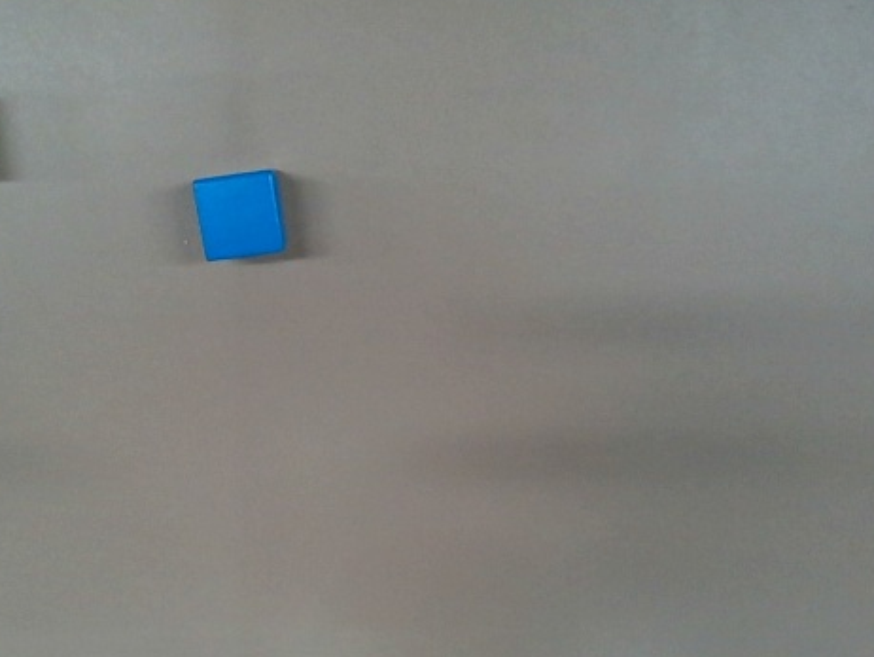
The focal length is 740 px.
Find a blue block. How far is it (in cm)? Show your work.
Position in the image: (241, 213)
Edges: (198, 222), (280, 209)
Size in the image = sqrt((280 - 198)**2 + (222 - 209)**2) = 83 px
True size ~ 5.2 cm
Distance = focal length * true size / size in the image = 740 * 5.2 / 83 = 46.4 cm
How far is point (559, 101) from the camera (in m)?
0.47
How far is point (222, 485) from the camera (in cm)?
56.8
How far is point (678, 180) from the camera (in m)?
0.49
